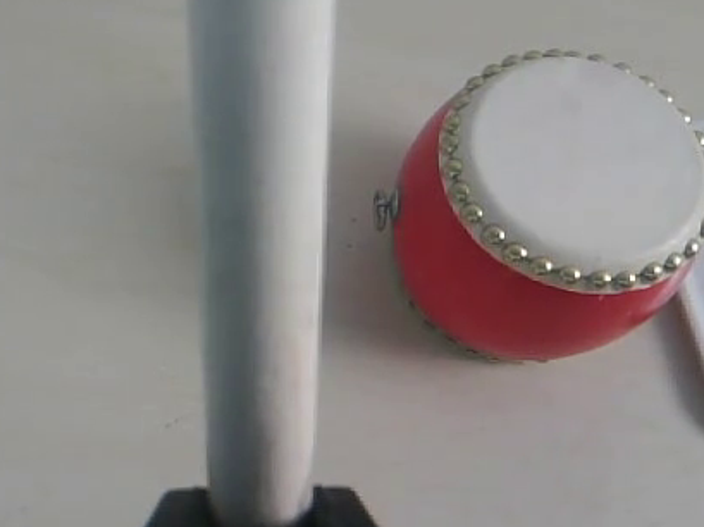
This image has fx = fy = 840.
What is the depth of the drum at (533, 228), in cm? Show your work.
Physical span: about 14.4 cm
Edges: (449, 334), (651, 82)
Span in the image = sqrt((651 - 449)^2 + (334 - 82)^2) = 323 px
Distance = focal length * physical span / span in the image = 840 * 14.4 / 323 = 37.4 cm
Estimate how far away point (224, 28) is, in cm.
7.5
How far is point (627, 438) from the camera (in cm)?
43.0
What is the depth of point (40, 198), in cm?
46.1
